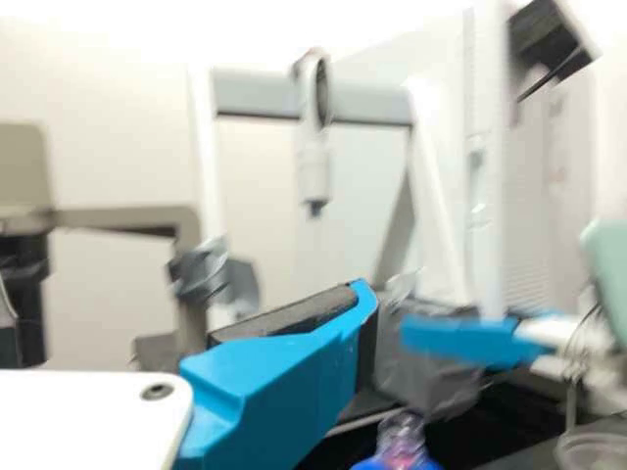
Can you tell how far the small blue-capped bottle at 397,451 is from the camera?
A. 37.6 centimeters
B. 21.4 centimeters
A. 37.6 centimeters
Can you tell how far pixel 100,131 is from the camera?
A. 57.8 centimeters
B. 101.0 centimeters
B. 101.0 centimeters
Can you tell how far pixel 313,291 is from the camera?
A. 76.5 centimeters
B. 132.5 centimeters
A. 76.5 centimeters
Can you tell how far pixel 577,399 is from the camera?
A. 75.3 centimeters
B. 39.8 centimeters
A. 75.3 centimeters
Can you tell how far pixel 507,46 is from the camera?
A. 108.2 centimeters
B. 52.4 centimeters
B. 52.4 centimeters
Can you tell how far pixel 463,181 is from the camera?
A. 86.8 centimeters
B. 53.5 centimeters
B. 53.5 centimeters
